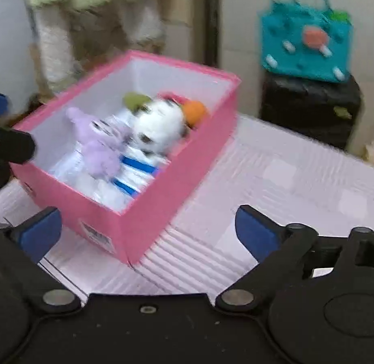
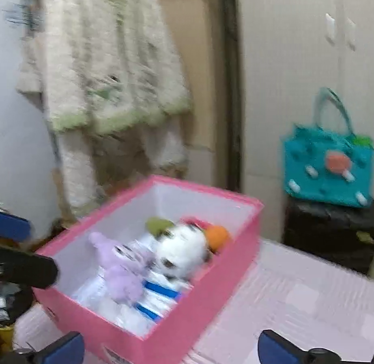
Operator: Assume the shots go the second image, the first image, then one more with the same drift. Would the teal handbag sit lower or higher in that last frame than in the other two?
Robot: higher
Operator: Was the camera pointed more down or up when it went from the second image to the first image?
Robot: down
